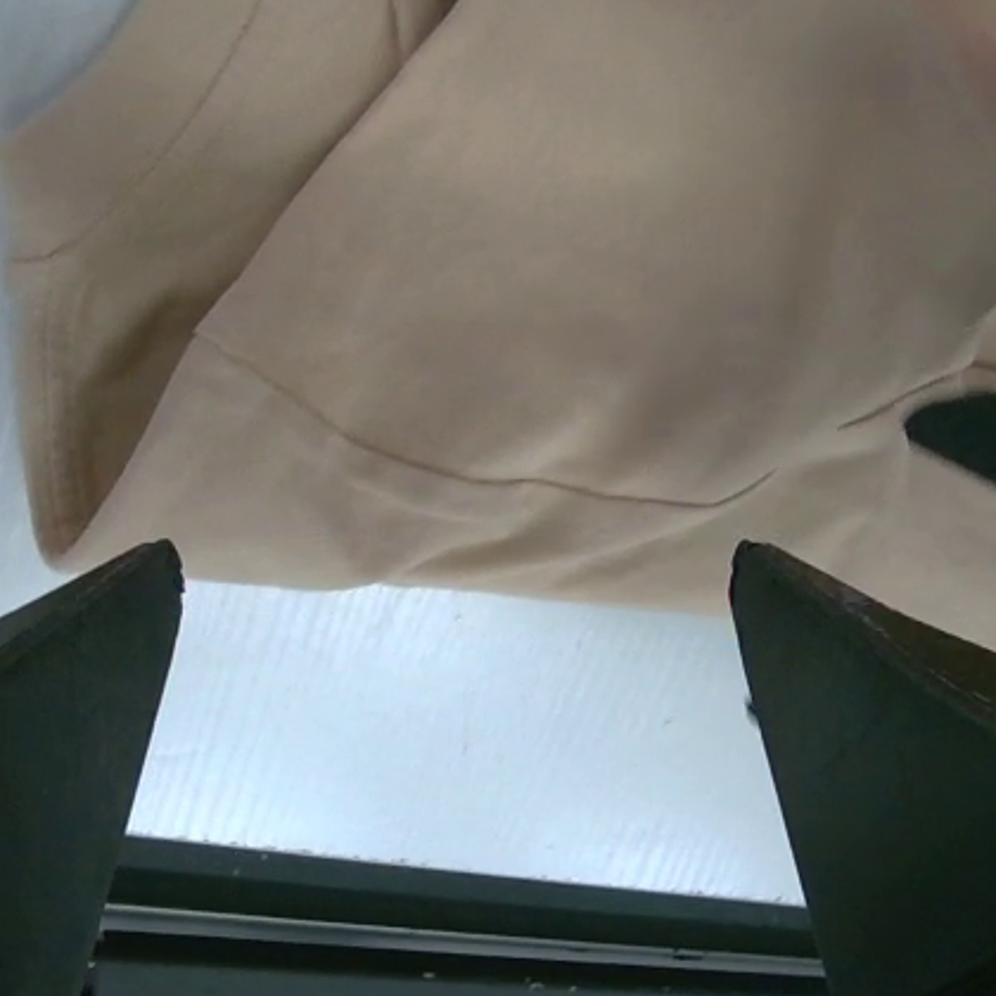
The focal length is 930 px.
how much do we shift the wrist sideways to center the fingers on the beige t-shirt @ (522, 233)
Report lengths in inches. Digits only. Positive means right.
+0.7
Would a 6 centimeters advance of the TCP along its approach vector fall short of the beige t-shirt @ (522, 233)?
yes
